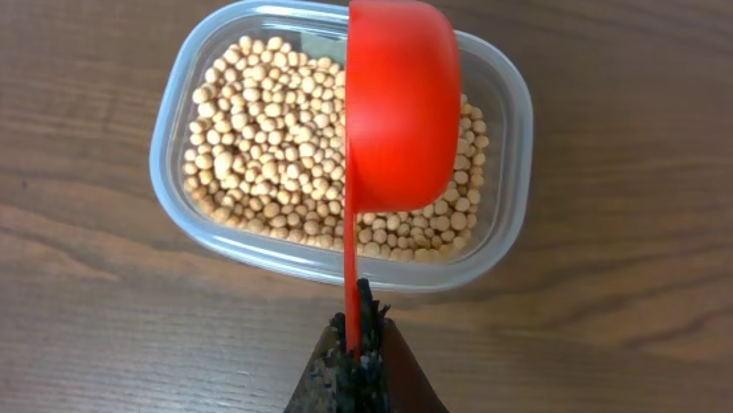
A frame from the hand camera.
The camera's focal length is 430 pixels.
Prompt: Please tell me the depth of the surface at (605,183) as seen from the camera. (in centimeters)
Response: 26.8

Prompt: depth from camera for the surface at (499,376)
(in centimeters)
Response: 23.9

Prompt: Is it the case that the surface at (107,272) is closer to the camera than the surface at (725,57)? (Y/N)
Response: Y

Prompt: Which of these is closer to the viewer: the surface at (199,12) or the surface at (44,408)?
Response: surface at (44,408)

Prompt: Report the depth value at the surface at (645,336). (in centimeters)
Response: 25.0

